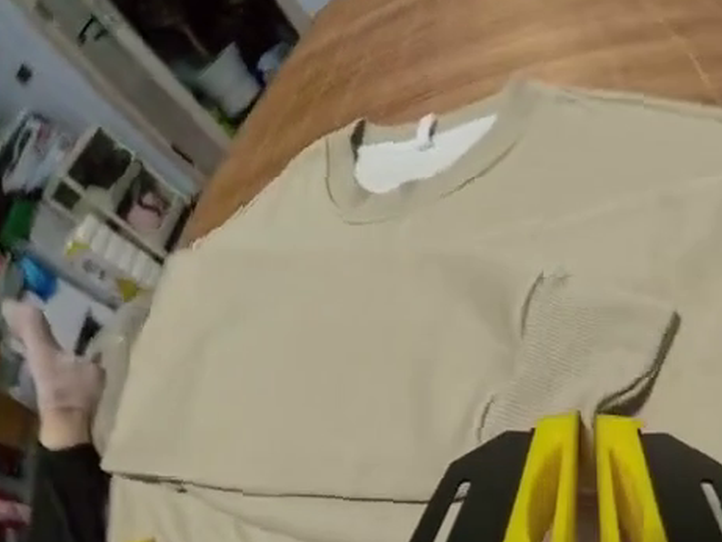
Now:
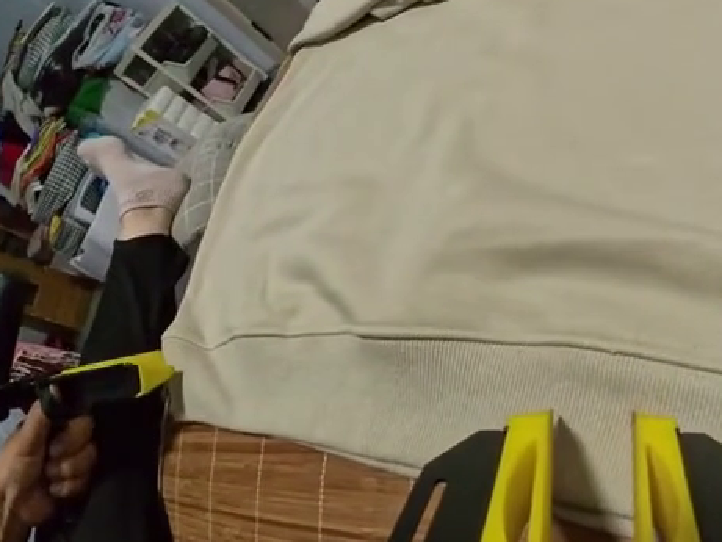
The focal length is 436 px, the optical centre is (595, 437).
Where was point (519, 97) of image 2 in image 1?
[373, 445]
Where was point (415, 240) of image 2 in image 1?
out of view
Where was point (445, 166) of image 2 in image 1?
[318, 526]
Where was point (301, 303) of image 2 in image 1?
out of view
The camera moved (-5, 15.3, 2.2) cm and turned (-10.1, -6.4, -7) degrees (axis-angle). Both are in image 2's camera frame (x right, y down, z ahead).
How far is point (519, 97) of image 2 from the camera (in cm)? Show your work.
Same point in image 1: (373, 445)
Lens distortion: too large to triangulate
Estimated depth ~ 21.4 cm
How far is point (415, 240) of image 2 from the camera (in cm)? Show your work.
Same point in image 1: out of view, so can't triangulate
Estimated depth ~ 23.0 cm
